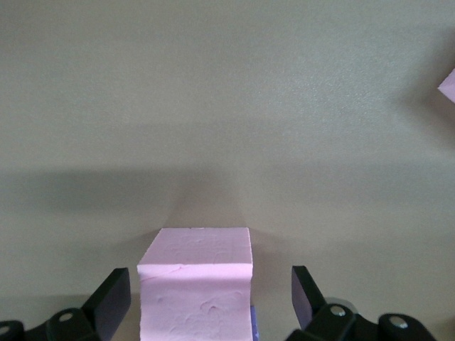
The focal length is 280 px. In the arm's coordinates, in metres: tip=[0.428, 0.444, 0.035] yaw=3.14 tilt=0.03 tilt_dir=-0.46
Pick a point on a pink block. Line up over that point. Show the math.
Pink block: at (195, 271)
Spot straight below the gripper: (211, 271)
Gap right in the image: about -0.006 m
Gap up in the image: about 0.011 m
Image right, in the arm's axes = (cos(yaw), sin(yaw)) = (cos(3.14), sin(3.14)) = (-1.000, 0.002)
Image up, in the arm's axes = (-sin(yaw), cos(yaw)) = (-0.002, -1.000)
Move = gap right * image right + gap up * image up = -0.006 * (-1.000, 0.002) + 0.011 * (-0.002, -1.000) = (0.006, -0.011) m
New position = tip + move = (0.428, 0.444) + (0.006, -0.011) = (0.434, 0.433) m
Distance to move = sqrt(0.006^2 + (-0.011)^2) = 0.013 m
Already lined up (within 0.02 m)? 0.013 < 0.02, so yes
